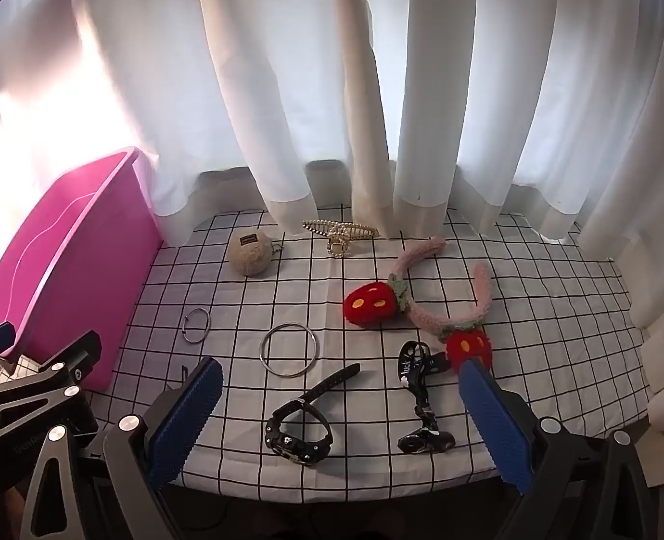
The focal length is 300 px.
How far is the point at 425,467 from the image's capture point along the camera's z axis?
0.813 ft

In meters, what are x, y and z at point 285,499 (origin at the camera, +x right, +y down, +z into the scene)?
(-0.050, 0.233, 0.233)

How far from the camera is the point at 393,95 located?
14.16 inches

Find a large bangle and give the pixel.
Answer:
[288, 349]

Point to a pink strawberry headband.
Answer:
[411,306]

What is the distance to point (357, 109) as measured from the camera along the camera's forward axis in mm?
291

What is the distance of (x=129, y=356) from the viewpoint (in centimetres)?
33.7

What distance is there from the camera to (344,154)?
0.427 m

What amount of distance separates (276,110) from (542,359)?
46.2 centimetres

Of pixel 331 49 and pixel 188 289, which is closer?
pixel 331 49

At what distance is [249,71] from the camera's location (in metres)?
0.265

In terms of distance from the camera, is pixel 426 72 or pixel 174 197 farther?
pixel 174 197

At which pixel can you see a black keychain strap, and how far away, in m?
(418,389), 0.291 m

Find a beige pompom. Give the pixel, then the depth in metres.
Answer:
(250,255), 0.392 metres

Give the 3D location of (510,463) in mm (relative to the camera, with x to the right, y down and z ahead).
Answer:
(50, 54, 59)

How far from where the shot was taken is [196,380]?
8.6 centimetres

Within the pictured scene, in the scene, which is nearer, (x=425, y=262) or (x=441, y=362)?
(x=441, y=362)

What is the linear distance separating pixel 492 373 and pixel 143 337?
47.0cm

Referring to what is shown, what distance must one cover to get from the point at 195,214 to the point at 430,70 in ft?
1.394

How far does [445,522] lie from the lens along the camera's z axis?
58.8cm

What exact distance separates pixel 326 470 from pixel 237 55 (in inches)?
17.54

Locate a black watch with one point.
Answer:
(298, 431)
